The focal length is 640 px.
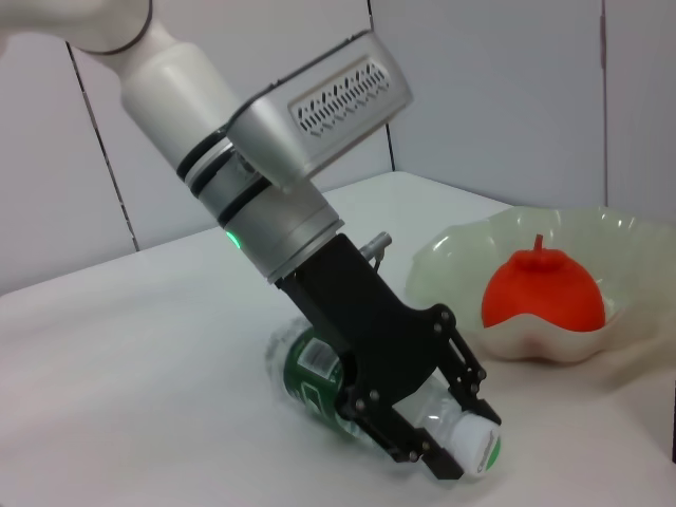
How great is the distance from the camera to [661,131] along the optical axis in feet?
1.906

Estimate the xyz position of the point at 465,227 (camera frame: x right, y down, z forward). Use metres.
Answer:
(0.113, -0.026, 0.602)

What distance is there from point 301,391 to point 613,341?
22.6 cm

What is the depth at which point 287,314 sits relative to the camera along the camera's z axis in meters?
0.622

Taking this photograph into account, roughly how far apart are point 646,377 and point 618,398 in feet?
0.106

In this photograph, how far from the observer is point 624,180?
24.99 inches

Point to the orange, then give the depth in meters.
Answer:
[543, 295], 0.464 meters

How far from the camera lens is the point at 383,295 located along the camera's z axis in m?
0.345

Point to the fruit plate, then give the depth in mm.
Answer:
[459,263], 586 mm

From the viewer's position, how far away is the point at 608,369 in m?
0.458

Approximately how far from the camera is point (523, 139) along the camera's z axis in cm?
73.7

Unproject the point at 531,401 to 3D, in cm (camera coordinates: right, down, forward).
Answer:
(12.7, 10.0, 43.9)

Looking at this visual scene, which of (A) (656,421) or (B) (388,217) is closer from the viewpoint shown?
(A) (656,421)

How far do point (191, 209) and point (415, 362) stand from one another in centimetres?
60.5

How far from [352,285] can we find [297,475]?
149mm

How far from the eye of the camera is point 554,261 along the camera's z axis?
478 mm

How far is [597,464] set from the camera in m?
0.378

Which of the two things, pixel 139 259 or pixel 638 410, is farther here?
pixel 139 259

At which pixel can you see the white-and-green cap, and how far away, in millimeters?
(477, 447), 349 millimeters

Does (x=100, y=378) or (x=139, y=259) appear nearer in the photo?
(x=100, y=378)
